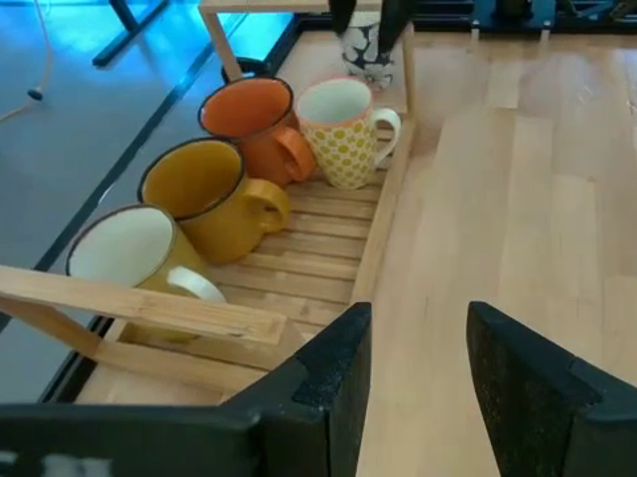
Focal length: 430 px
<question>Suppose the yellow-patterned white mug at (347, 133) stays put and the cream mug at (124, 245) gets nudged away from it. Seen from the camera, does the cream mug at (124, 245) slide left or right?</question>
<answer>left</answer>
<question>Which should a helper touch first if told to work through the objects from left to right in this photo, the cream mug at (124, 245) or the yellow-patterned white mug at (347, 133)?</question>
<answer>the cream mug</answer>
<question>If the photo were flipped upside down, which of the yellow-patterned white mug at (347, 133) or the cream mug at (124, 245) would end up nearer the bottom edge?</question>
<answer>the yellow-patterned white mug</answer>
<question>If you read the image row by row starting at the bottom edge, which of the yellow-patterned white mug at (347, 133) or the cream mug at (124, 245) comes up first?</question>
<answer>the cream mug</answer>
